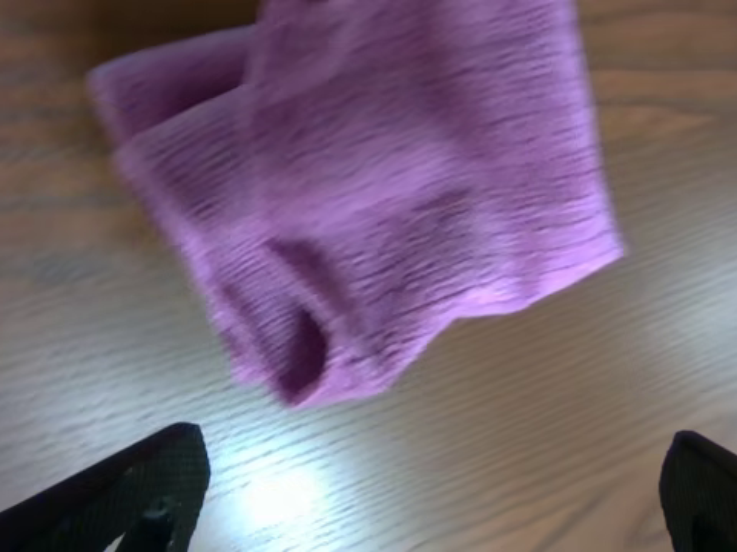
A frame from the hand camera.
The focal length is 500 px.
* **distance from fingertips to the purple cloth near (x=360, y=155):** 8 centimeters.
